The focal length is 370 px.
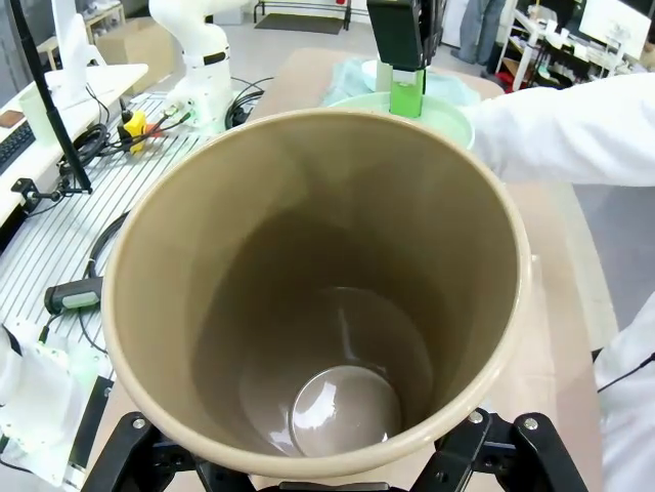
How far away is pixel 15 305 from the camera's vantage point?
0.535 m

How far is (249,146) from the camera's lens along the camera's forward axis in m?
0.108

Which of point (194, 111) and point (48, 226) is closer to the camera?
point (48, 226)

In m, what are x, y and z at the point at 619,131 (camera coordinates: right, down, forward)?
(0.283, -0.121, 0.271)

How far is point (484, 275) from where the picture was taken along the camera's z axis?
0.091 m

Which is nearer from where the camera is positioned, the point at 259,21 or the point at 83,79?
the point at 83,79

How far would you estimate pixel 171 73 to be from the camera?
2586 mm

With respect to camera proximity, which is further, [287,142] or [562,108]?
[562,108]

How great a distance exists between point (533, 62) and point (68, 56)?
307.5cm

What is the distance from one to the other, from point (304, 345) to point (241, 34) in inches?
154.04

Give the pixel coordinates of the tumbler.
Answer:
[318, 288]

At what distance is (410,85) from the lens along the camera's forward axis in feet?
0.770

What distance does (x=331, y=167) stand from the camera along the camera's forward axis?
4.57 inches

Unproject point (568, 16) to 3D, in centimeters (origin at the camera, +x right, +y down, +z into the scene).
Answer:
(202.0, -202.8, 222.7)

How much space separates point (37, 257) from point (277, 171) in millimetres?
781

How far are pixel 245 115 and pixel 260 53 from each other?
2.486 m

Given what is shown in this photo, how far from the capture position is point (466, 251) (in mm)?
100

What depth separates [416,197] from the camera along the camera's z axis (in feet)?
0.363
